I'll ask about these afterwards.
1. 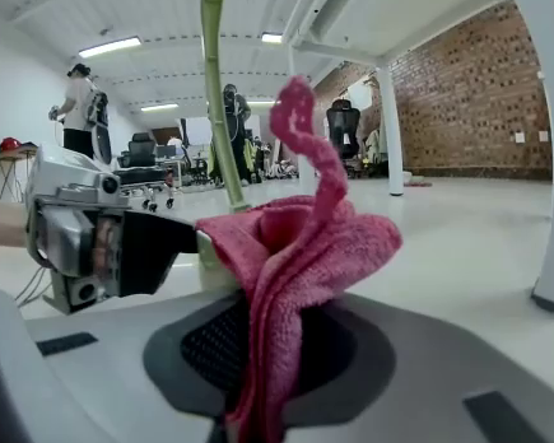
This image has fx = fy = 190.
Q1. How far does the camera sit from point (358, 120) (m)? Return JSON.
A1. {"answer_m": 2.35}

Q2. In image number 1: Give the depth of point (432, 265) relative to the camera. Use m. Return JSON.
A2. {"answer_m": 0.25}

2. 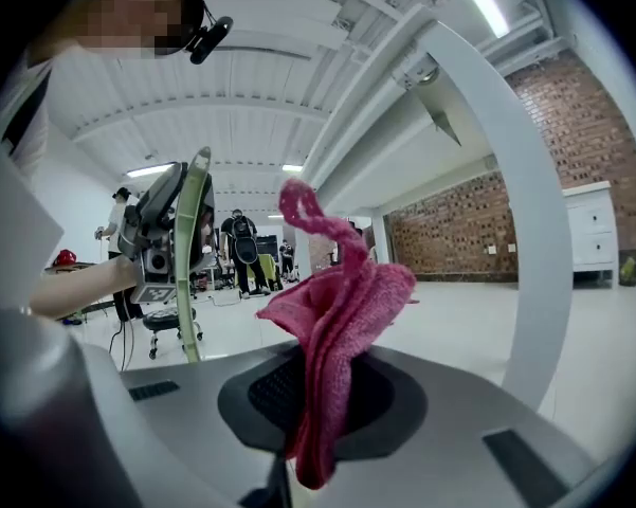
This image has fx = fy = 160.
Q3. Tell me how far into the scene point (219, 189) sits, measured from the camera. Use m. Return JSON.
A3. {"answer_m": 4.10}

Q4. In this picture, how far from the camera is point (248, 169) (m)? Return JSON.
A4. {"answer_m": 3.29}

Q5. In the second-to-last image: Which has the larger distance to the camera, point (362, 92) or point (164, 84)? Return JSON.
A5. {"answer": "point (164, 84)"}

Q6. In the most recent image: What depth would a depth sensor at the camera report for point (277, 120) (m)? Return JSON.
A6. {"answer_m": 2.21}

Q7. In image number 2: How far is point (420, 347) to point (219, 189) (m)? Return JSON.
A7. {"answer_m": 5.37}

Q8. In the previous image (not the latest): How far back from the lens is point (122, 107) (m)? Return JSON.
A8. {"answer_m": 4.14}

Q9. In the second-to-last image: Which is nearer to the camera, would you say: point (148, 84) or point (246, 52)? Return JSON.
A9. {"answer": "point (246, 52)"}

